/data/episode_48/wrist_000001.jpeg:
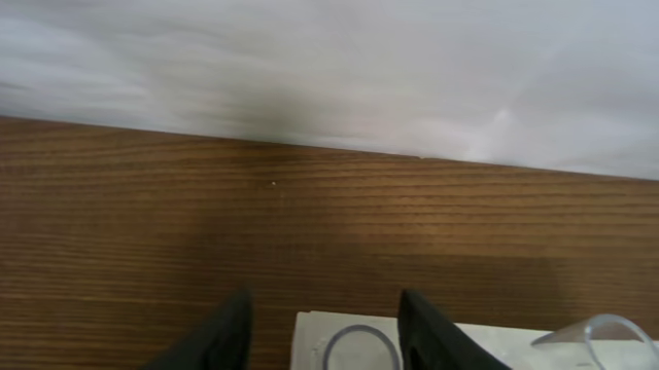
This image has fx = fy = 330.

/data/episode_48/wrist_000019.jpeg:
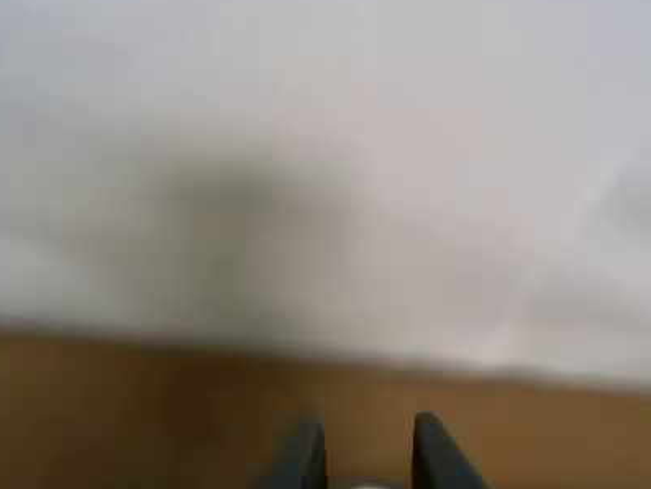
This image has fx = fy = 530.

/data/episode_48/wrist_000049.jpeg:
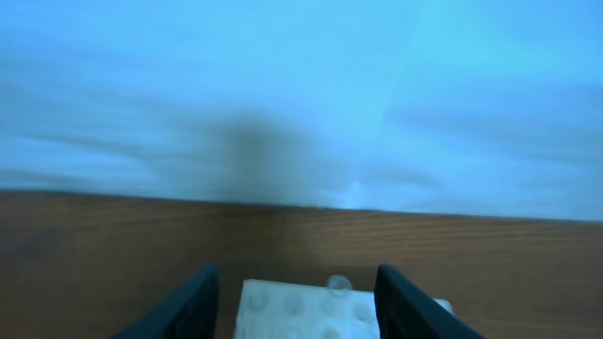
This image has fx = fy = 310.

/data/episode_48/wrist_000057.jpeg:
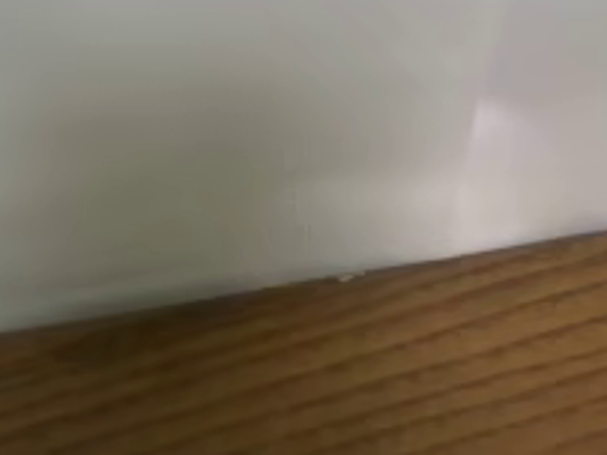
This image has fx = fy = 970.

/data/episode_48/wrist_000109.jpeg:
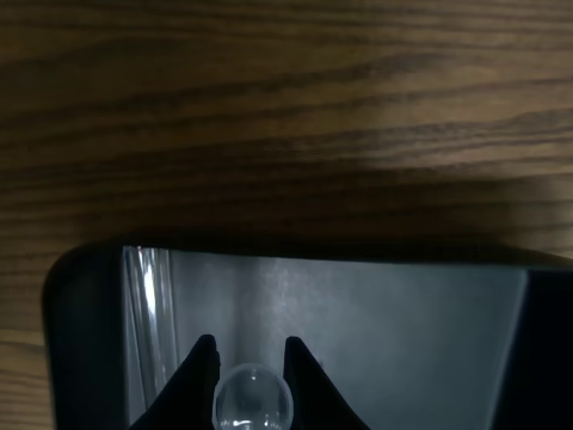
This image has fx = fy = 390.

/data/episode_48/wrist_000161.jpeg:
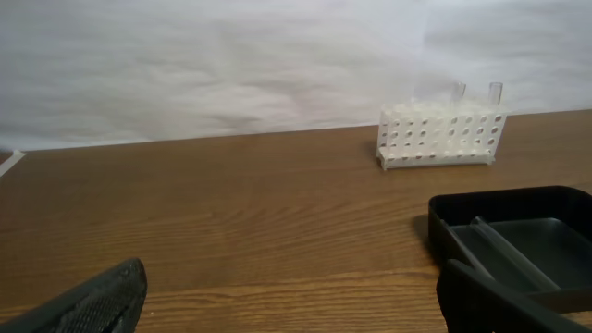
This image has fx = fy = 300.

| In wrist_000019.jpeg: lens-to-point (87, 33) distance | 20 cm |
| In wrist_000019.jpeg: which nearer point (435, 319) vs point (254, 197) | point (254, 197) |
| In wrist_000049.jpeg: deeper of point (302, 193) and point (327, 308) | point (302, 193) |
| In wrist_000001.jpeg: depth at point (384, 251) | 22 cm |
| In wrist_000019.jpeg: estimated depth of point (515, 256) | 28 cm |
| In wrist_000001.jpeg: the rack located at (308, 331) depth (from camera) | 11 cm |
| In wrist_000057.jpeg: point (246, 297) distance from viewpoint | 28 cm |
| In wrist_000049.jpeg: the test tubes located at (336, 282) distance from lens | 27 cm |
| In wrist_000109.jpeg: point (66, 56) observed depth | 13 cm |
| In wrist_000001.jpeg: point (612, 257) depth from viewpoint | 24 cm |
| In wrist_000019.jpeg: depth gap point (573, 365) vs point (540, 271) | 7 cm |
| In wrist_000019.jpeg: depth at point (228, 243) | 29 cm |
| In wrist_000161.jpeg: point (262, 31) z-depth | 53 cm |
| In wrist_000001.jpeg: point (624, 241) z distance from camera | 25 cm |
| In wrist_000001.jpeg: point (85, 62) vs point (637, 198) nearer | point (85, 62) |
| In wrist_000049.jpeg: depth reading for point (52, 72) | 25 cm |
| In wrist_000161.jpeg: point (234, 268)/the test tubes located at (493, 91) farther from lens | the test tubes located at (493, 91) |
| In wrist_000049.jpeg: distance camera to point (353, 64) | 25 cm |
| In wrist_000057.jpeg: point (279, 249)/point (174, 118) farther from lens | point (279, 249) |
